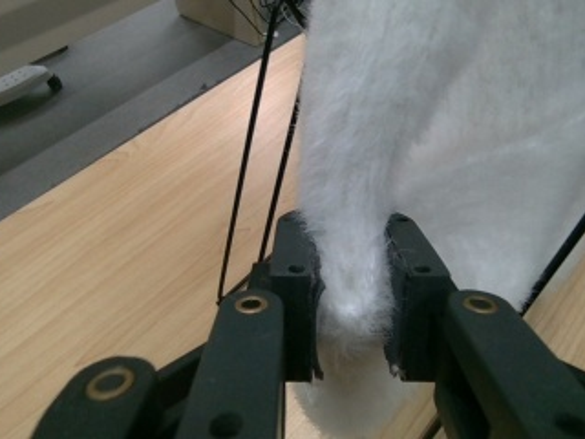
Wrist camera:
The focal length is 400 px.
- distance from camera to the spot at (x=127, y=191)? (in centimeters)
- roughly 37 centimeters
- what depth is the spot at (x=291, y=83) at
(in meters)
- roughly 0.45 meters
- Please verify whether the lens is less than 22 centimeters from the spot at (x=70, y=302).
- nope
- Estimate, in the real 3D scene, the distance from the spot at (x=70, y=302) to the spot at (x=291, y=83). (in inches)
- roughly 12 inches
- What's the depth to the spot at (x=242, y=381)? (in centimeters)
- roughly 5 centimeters
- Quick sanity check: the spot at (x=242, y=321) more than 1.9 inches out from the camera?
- yep
